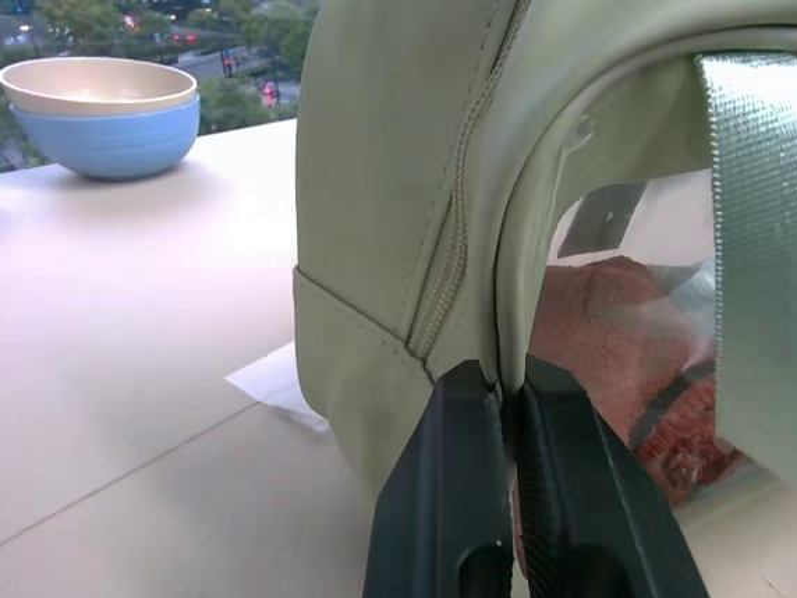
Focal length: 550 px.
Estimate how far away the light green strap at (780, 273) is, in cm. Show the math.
Real size ~ 7.0 cm
Opposite edges: (769, 53), (791, 482)
Apparent size = sqrt((791 - 769)**2 + (482 - 53)**2) = 430 px
Distance = focal length * real size / apparent size = 550 * 7.0 / 430 = 9.0 cm
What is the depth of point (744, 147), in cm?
7.8
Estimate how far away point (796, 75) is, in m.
0.080
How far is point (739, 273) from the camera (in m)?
0.083
